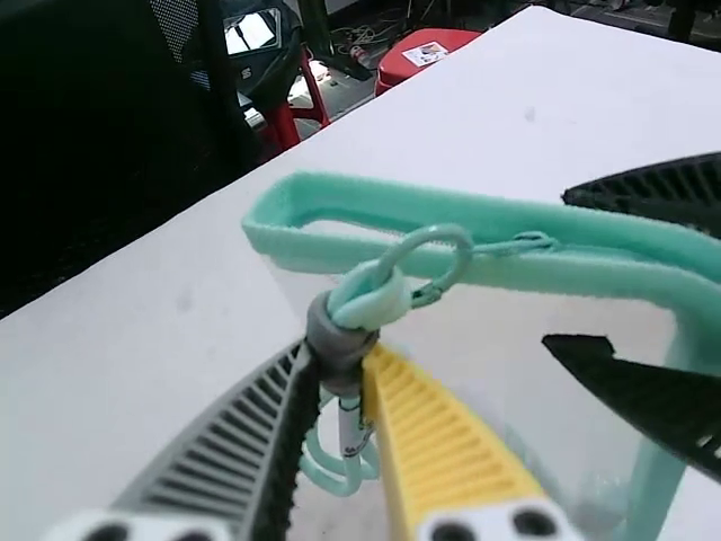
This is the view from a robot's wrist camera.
Need depth of the point at [522, 337] from the camera. -> Approximately 347 millimetres.
What depth does the camera see the point at [223, 497] at? -> It's roughly 77 millimetres from the lens.
Are the camera and the point at [267, 513] separated by more than 160 millimetres? -> No
Compute the depth of the point at [45, 410] in camera coordinates. -> That's 372 millimetres.
Distance from camera: which is greater, the point at [610, 34] or the point at [199, 340]? -> That's the point at [610, 34].
